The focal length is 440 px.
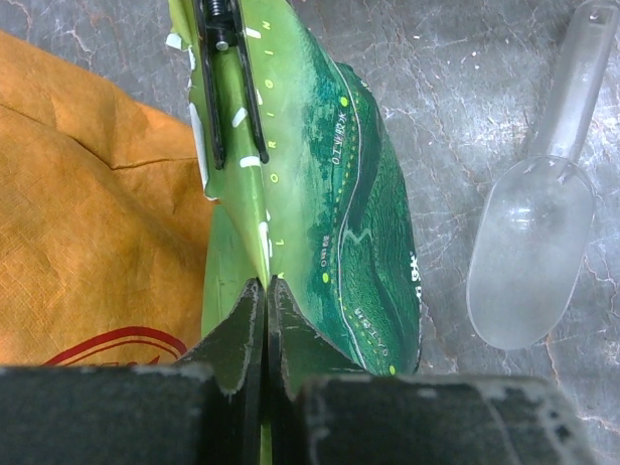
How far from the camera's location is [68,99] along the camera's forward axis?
261 millimetres

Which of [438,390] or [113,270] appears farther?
[113,270]

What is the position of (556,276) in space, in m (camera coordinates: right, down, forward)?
(0.149, 0.027, 0.276)

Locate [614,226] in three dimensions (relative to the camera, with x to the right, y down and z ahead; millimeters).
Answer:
(199, -4, 301)

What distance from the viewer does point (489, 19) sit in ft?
1.07

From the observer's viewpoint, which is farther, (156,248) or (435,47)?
(435,47)

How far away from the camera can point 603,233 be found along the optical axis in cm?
30.3

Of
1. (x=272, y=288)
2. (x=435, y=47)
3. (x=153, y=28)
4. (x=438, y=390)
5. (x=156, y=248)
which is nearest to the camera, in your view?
(x=438, y=390)

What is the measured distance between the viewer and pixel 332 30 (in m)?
0.36

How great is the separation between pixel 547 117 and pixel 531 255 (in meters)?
0.09

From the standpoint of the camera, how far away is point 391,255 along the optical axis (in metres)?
0.26

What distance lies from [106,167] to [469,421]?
10.83 inches

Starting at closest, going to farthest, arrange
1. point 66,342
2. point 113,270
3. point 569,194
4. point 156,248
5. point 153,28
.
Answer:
point 66,342
point 113,270
point 156,248
point 569,194
point 153,28

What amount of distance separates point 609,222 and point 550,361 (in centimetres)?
10.0

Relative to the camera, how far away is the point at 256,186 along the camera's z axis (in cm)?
14.3

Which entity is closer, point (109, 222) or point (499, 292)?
point (109, 222)

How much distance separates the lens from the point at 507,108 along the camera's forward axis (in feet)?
1.05

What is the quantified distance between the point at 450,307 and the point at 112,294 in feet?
0.76

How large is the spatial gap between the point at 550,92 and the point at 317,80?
200 mm

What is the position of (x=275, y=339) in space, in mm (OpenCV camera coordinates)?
(-8, 23, 94)

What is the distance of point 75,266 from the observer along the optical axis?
190 millimetres

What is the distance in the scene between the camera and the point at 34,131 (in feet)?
0.70

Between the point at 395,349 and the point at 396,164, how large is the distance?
116 mm
